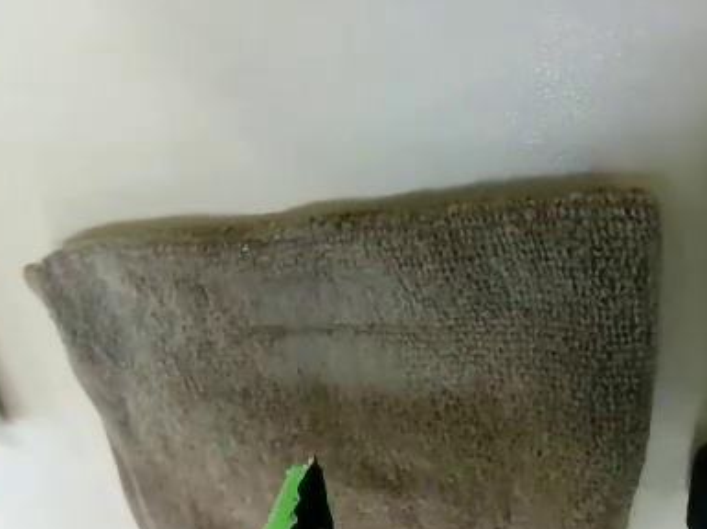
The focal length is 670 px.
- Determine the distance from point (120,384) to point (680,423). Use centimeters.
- approx. 14.8 cm
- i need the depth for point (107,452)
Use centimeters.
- approx. 22.0 cm
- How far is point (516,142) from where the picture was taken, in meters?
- approx. 0.123 m
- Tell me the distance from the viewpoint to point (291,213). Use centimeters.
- approx. 15.0 cm
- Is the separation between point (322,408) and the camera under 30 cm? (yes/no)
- yes
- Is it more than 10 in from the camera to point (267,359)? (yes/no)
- no
